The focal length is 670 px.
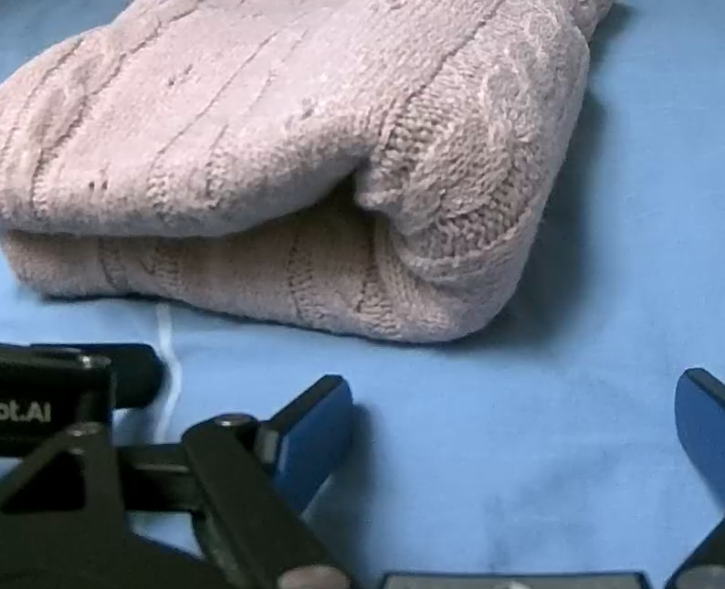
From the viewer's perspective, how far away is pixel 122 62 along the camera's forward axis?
0.736ft

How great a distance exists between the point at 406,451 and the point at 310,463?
0.047 m

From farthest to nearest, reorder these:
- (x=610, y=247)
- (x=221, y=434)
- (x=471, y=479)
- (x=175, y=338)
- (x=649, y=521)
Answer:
(x=175, y=338) → (x=610, y=247) → (x=471, y=479) → (x=649, y=521) → (x=221, y=434)

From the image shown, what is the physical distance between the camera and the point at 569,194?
207 mm

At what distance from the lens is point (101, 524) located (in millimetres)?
68

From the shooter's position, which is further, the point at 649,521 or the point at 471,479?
the point at 471,479

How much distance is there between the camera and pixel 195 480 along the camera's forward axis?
0.088 m

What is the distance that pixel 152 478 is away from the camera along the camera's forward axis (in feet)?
0.306

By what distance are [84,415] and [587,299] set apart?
0.132m

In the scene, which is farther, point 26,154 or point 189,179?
point 26,154

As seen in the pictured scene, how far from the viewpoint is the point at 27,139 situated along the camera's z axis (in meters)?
0.196

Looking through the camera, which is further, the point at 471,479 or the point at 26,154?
the point at 26,154

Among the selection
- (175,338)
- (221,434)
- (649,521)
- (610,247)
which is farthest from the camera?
(175,338)

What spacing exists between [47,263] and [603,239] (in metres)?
0.183

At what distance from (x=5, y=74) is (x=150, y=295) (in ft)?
1.238

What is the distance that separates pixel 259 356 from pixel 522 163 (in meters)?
0.095

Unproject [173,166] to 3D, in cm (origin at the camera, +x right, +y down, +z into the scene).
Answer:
(-5.0, -3.1, 16.8)

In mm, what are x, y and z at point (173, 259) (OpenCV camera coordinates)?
(-57, -9, 199)

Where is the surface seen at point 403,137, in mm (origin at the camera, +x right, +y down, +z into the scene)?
(8, -32, 137)

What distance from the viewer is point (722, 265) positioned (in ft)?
0.559

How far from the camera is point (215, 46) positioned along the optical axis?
0.724 feet

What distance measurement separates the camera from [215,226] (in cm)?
17.0

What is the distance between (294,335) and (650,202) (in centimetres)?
11.5
